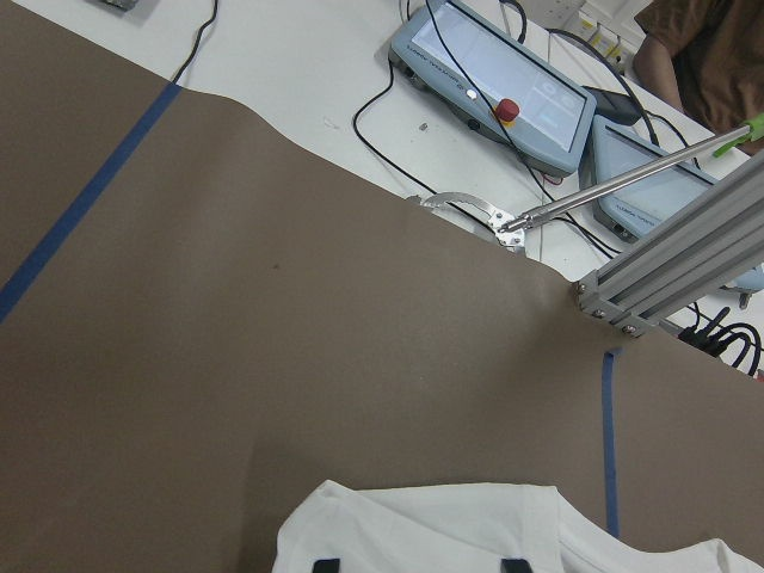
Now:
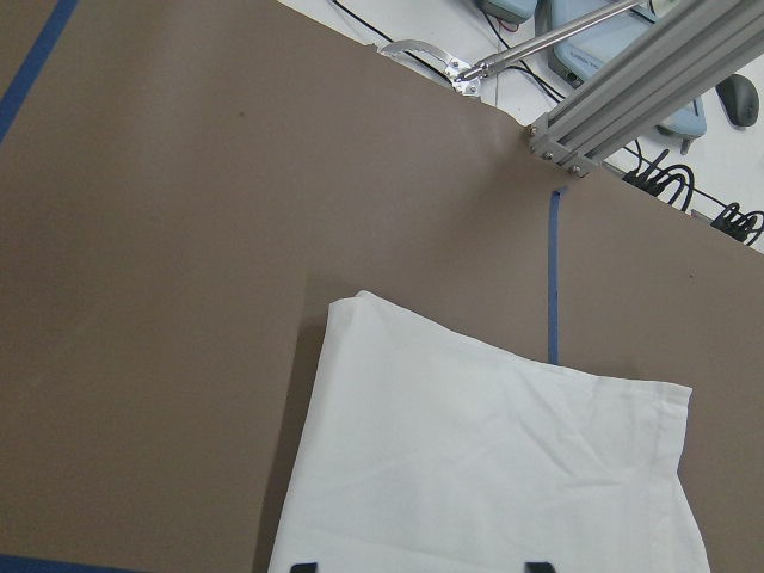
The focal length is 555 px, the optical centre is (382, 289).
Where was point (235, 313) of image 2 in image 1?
[244, 488]
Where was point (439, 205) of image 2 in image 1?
[480, 366]
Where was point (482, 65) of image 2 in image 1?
[527, 216]
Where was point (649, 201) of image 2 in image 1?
[713, 364]
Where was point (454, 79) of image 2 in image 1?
[497, 229]
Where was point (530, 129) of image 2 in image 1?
[579, 286]
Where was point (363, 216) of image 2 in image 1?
[396, 377]
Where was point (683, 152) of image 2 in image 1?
[742, 306]
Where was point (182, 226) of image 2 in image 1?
[197, 385]
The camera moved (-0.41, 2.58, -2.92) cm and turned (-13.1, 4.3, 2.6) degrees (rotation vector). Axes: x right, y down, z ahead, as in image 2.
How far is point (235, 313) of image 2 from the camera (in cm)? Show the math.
Match in image 1: (244, 488)
Lens distortion: small
Without the rotation = (244, 488) rotated by (13.1, -4.3, -2.6) degrees = (214, 363)
Shift in y = 363 - 313 = 50 px
Pixels from centre = 363 - 289 = 74 px
Depth = (focal length * move down - pixels from centre * move ahead) / shift = (555 * 2.58 - 74 * (-2.92)) / 50 = (1431.9 - (-216.08)) / 50 = 1647.98 / 50 = 33.0 cm
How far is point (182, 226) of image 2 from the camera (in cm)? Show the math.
Match in image 1: (197, 385)
Lens distortion: small
Without the rotation = (197, 385) rotated by (13.1, -4.3, -2.6) degrees = (154, 267)
Shift in y = 267 - 226 = 41 px
Pixels from centre = 267 - 289 = -22 px
Depth = (focal length * move down - pixels from centre * move ahead) / shift = (555 * 2.58 - (-22) * (-2.92)) / 41 = (1431.9 - 64.24) / 41 = 1367.66 / 41 = 33.4 cm
